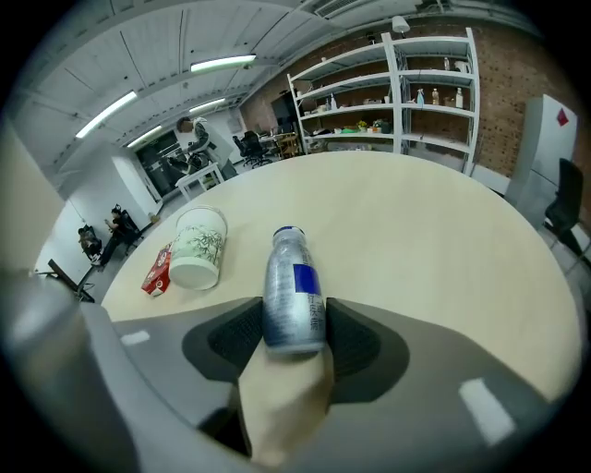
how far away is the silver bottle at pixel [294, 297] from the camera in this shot 9 cm.
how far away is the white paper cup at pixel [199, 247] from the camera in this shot 14 cm.
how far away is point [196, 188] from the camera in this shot 434 cm.
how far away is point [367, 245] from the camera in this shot 14 cm.
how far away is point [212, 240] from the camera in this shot 16 cm.
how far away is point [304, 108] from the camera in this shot 274 cm.
